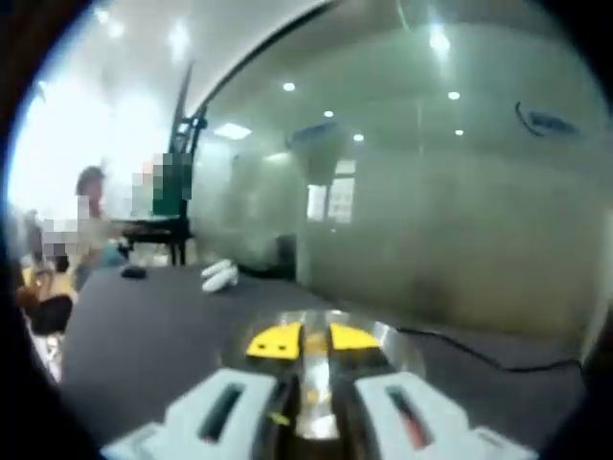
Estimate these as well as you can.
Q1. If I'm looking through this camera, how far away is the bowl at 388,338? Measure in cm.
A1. 20.6

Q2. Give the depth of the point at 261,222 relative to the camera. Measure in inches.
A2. 35.0

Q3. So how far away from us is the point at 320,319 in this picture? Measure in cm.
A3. 24.8

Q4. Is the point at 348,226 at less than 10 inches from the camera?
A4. no

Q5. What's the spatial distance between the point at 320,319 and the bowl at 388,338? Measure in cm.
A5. 9.2

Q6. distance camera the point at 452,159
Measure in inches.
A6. 15.4

